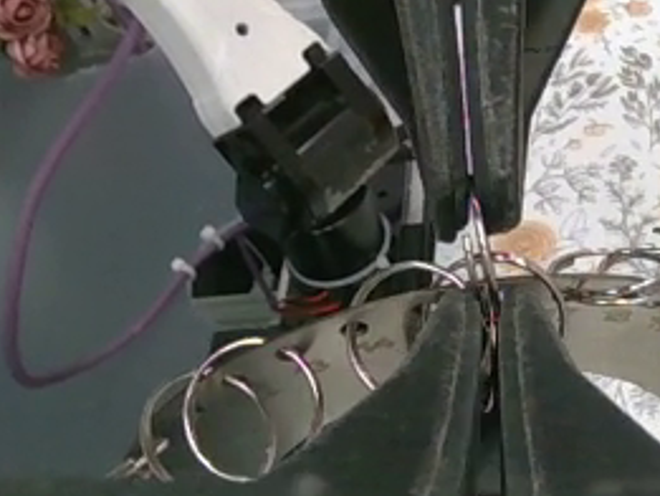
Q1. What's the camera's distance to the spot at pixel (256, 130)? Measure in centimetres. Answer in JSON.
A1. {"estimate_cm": 50.4}

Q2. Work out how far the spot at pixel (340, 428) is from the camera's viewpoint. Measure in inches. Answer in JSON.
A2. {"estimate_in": 3.7}

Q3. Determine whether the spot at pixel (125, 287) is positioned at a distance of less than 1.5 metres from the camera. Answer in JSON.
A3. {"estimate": true}

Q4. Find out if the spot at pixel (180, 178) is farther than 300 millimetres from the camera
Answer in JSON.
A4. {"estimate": true}

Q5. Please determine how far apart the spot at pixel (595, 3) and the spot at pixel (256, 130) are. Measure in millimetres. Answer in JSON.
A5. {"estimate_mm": 352}

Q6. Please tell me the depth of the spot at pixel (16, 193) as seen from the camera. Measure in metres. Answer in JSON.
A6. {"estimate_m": 0.775}

